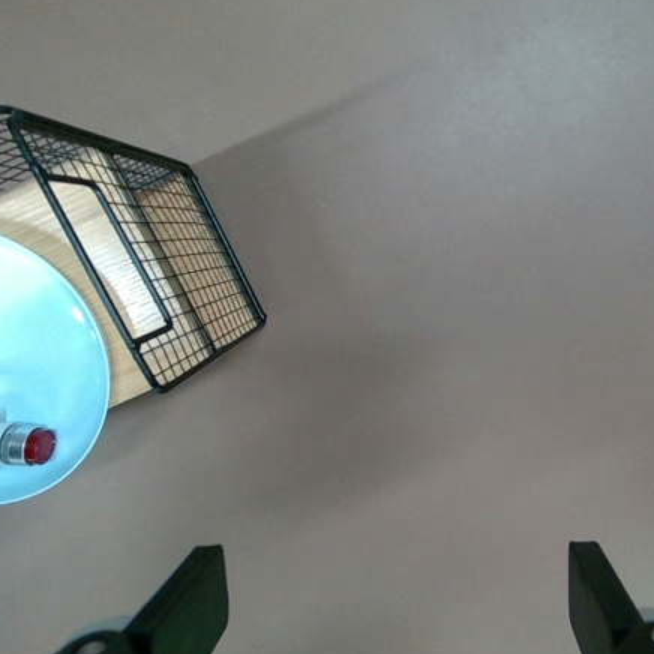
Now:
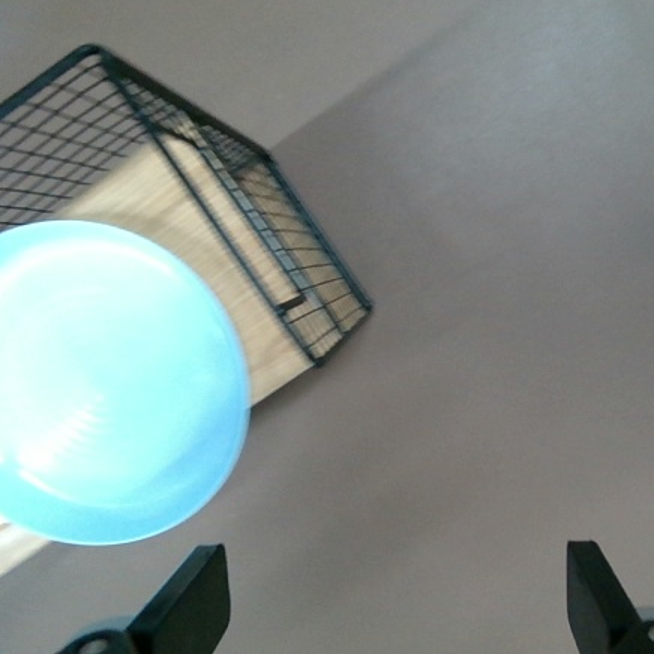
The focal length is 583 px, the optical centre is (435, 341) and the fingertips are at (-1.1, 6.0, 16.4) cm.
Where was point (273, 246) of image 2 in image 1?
[155, 275]
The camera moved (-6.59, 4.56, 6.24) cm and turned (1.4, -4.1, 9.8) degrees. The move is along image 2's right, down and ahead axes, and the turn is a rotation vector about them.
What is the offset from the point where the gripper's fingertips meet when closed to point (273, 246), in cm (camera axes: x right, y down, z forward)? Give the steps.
Same point in image 1: (155, 275)
Lens distortion: small
With the camera's turn undone = (155, 275) rotated by (-1.4, 4.1, -9.8) degrees = (199, 335)
Disparity in y = 335 − 246 = 89 px
Pixels from centre = 335 − 341 = -6 px
Depth = (focal length × move down − pixels from centre × move ahead) ÷ disparity = (583 × 4.56 − (-6) × 6.24) ÷ 89 = (2658.48 − (-37.44)) ÷ 89 = 2695.92 ÷ 89 = 30.3 cm
Right of the camera = (x − centre x) × depth ÷ focal length = (273 − 435) × 30.3 ÷ 583 = -8.4 cm
Down from the camera = (y − centre y) × depth ÷ focal length = (246 − 341) × 30.3 ÷ 583 = -4.9 cm
From the fingertips = (right, down, depth) − fingertips = (-8.4, -4.9, 30.3) − (-1.1, 6.0, 16.4) = (-7.3, -10.9, 13.9) cm
Between the fingers? no
